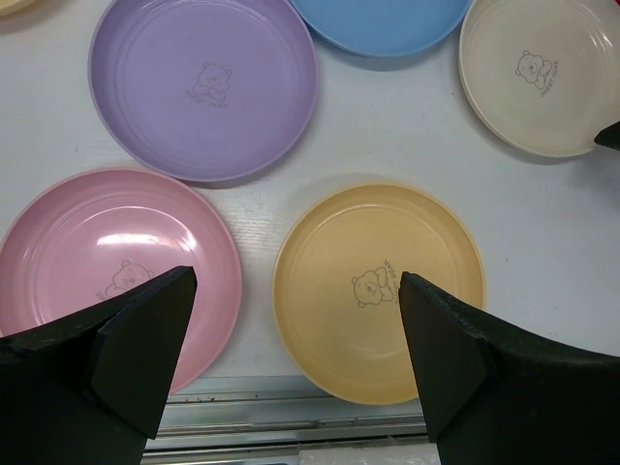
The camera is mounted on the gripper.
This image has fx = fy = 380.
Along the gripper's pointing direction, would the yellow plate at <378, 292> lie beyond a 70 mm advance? Yes.
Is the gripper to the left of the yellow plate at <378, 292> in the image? Yes.
